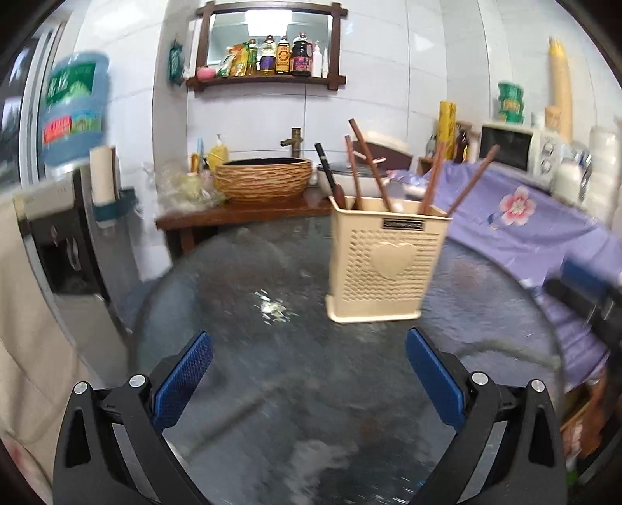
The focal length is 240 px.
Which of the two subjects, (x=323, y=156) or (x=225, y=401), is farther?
(x=323, y=156)

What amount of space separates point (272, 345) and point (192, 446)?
0.15 m

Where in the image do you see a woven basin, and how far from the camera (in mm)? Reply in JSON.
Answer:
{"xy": [264, 179], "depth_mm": 734}

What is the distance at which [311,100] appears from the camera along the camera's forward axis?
0.98 metres

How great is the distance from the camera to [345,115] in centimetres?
104.7

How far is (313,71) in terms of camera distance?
0.84 meters

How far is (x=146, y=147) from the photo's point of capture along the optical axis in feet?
1.99

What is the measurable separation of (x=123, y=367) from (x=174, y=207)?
68.2 centimetres

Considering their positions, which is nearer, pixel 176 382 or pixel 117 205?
pixel 176 382

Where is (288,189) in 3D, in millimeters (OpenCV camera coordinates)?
(-77, -247, 793)

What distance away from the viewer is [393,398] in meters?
0.21

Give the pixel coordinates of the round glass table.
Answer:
[272, 350]

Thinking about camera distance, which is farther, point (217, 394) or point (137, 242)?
point (137, 242)

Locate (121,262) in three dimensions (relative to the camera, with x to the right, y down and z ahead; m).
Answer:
(-0.690, 0.005, 0.669)

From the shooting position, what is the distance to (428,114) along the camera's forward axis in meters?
1.09

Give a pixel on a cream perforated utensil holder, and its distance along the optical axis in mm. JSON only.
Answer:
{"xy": [385, 268], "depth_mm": 271}

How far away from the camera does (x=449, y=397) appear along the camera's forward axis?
6.4cm

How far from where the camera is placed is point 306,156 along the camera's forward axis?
111.9 centimetres

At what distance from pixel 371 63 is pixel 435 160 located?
3.638 ft

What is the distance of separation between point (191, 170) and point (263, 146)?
37.3 cm
